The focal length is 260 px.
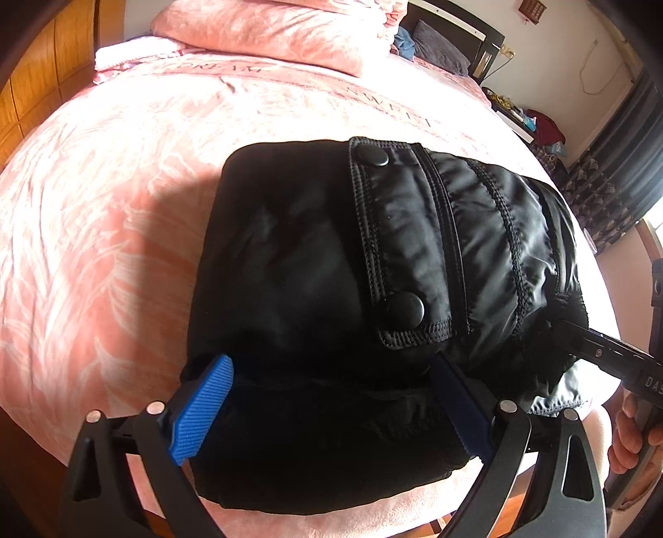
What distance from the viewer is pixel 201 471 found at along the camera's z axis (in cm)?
9.3

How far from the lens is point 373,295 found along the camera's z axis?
0.120m

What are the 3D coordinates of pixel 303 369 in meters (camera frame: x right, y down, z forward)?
(-0.013, 0.044, 0.117)

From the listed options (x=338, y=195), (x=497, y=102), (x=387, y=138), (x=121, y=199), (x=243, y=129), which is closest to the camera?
(x=338, y=195)

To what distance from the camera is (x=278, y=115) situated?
26.4 cm

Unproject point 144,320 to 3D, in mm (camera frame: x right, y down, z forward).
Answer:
(-121, 27, 131)

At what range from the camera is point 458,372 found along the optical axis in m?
0.093

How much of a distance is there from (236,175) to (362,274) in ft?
0.323

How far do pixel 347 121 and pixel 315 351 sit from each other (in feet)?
1.003

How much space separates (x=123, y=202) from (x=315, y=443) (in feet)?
0.771

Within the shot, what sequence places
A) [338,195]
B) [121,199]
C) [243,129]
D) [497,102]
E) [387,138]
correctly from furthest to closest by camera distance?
[497,102] > [387,138] > [243,129] > [121,199] > [338,195]

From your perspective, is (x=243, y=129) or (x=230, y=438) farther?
(x=243, y=129)

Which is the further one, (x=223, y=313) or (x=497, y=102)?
(x=497, y=102)

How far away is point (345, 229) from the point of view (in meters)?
0.130

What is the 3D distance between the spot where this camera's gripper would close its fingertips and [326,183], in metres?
0.089

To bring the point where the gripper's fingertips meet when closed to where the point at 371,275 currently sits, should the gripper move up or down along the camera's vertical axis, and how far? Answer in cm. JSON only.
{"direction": "up", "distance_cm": 3.7}

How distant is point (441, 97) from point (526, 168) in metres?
0.322

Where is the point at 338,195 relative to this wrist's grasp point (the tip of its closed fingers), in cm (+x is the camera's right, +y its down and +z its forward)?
(0.5, -8.1, 0.4)

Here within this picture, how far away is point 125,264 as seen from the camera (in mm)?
141

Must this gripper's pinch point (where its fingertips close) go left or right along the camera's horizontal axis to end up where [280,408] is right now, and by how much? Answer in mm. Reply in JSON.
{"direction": "left", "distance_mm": 25}

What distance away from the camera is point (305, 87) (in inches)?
12.72

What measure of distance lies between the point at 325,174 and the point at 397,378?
0.384 ft

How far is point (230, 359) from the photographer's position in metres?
0.113

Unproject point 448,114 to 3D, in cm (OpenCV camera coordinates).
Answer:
(28.2, -39.5, 46.4)

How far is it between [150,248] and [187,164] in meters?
0.096

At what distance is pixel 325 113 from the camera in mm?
291

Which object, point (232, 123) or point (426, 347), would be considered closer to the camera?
point (426, 347)
